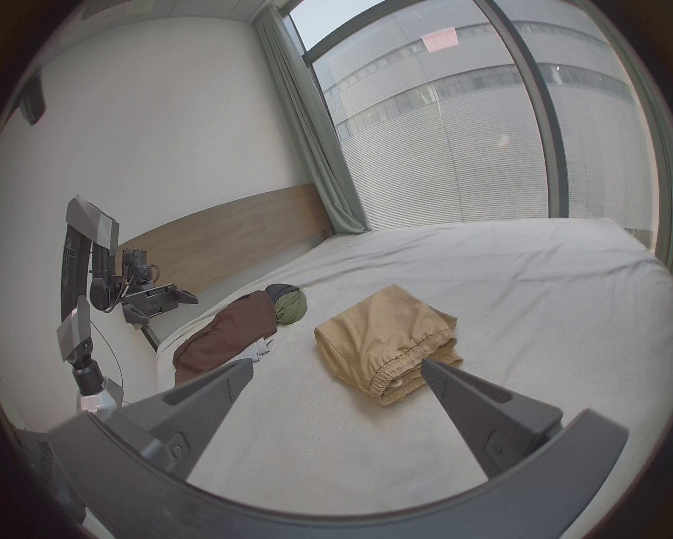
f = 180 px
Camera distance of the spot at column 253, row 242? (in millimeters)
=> 1038 mm
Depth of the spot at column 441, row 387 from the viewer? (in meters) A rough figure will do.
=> 0.07 m
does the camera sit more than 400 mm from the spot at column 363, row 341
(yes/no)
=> no
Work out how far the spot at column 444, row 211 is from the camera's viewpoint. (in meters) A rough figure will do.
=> 1.06 m
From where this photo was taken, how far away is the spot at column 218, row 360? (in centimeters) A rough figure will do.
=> 41 cm
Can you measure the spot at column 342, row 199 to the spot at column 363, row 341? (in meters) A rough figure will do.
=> 1.21 m
